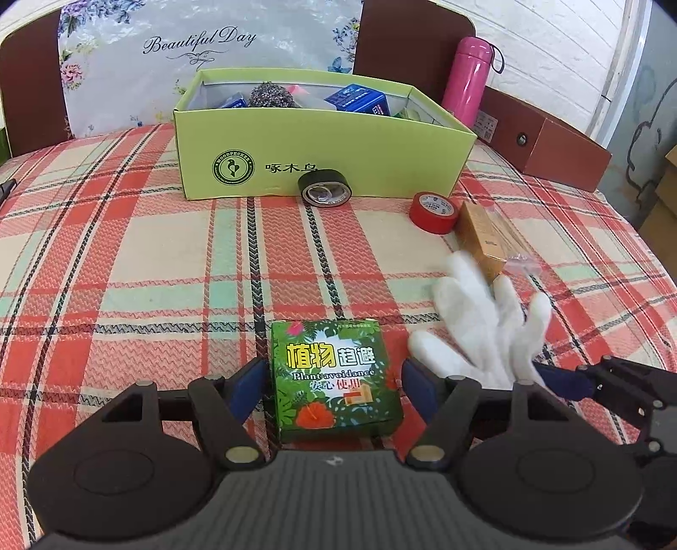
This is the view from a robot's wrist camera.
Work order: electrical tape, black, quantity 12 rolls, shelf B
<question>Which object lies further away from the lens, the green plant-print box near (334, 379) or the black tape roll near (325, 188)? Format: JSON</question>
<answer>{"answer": "black tape roll"}</answer>
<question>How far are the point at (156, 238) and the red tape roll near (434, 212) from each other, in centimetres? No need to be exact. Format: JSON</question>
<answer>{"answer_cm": 24}</answer>
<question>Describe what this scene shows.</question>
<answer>A table with a checked cloth holds an open light green box of assorted items, two rolls of tape, a white glove and some smaller boxes. A dark gripper reaches in from the bottom, with a small printed box between its fingers. A pink flask and a reddish-brown box sit near the white brick wall at the back.</answer>
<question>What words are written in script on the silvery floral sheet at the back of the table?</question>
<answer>Beautiful Day</answer>
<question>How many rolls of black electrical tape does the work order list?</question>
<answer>12 rolls</answer>
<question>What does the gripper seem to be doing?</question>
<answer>Picking up or placing a small box</answer>
